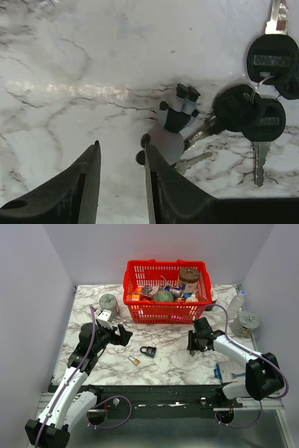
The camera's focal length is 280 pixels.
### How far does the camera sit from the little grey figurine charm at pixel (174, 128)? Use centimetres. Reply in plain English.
17.6 centimeters.

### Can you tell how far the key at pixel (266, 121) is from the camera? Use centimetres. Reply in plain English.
About 17.4 centimeters from the camera.

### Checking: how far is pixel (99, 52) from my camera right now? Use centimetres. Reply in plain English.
The depth is 17.9 centimeters.

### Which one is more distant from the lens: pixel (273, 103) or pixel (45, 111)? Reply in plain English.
Pixel (45, 111), I'd say.

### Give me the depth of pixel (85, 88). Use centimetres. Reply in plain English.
18.9 centimeters or so.

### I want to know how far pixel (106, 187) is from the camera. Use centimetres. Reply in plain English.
Looks like 21.6 centimeters.

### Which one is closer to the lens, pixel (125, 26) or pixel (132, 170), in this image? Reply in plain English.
The nearer one is pixel (125, 26).

